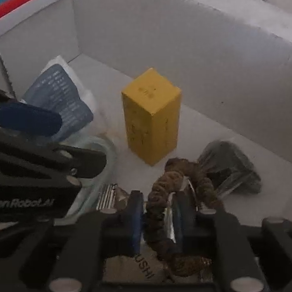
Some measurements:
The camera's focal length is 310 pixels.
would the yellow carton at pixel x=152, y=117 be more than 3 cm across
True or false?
True.

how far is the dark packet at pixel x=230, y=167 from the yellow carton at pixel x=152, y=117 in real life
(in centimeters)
6.6

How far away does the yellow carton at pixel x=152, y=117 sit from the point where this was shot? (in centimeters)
20.4

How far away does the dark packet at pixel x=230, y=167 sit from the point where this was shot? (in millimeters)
214

